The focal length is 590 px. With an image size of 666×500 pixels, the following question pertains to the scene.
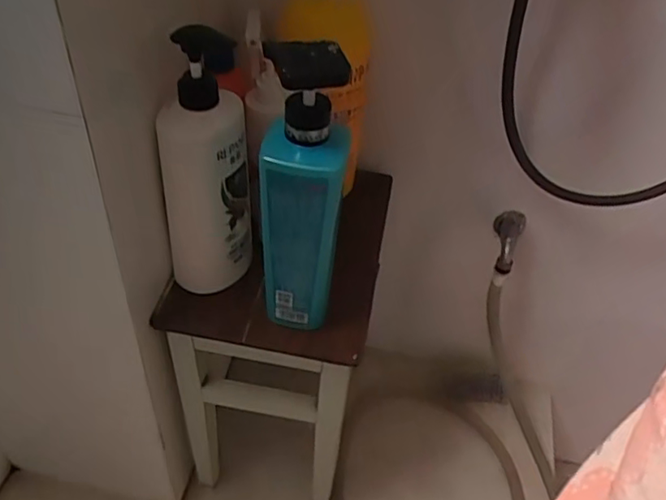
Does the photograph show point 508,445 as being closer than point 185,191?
No

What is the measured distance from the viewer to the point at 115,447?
0.860 meters

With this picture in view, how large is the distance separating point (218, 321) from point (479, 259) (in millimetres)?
449

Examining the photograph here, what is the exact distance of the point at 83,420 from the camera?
0.830 meters

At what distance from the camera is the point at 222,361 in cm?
69.8

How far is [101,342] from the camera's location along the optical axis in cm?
75.2

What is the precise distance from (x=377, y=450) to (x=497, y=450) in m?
0.194

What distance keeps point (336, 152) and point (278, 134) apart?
0.192 feet

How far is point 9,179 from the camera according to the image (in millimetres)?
541

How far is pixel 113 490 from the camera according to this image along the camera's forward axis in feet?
2.854

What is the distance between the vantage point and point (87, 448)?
852mm

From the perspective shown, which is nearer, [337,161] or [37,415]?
[337,161]

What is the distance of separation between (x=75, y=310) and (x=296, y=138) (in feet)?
1.310

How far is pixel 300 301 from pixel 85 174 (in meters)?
0.231

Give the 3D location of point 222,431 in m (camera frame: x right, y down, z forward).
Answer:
(-0.164, 0.268, 0.874)

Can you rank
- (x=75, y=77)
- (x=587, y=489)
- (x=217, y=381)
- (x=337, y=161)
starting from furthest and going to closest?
(x=217, y=381)
(x=337, y=161)
(x=75, y=77)
(x=587, y=489)

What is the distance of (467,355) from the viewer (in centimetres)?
101.9

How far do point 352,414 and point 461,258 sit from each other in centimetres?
31.6

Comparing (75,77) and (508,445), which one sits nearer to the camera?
(75,77)

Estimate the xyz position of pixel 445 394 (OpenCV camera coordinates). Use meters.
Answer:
(0.197, 0.252, 1.036)

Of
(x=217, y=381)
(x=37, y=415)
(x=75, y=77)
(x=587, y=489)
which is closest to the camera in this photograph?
(x=587, y=489)

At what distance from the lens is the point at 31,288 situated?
0.677 meters

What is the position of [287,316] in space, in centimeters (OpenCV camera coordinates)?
(-4.6, 6.9, 61.0)
